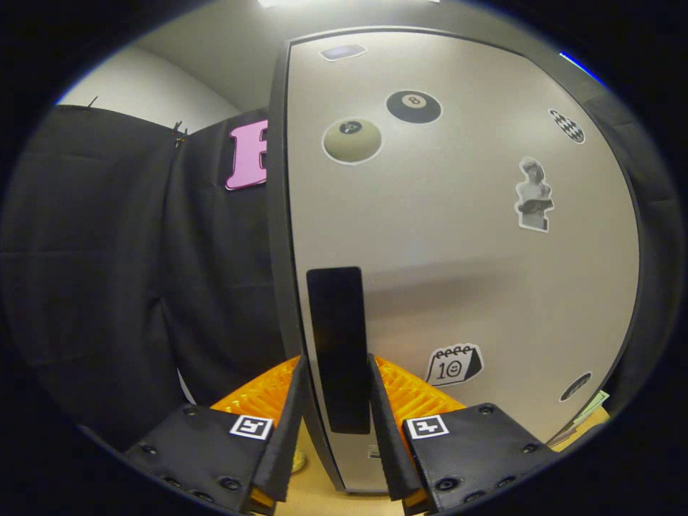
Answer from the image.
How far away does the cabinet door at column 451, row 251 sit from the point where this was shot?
approx. 12.2 centimetres
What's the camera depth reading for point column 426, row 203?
approx. 12.4 centimetres
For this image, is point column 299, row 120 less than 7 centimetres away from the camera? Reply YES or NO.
NO
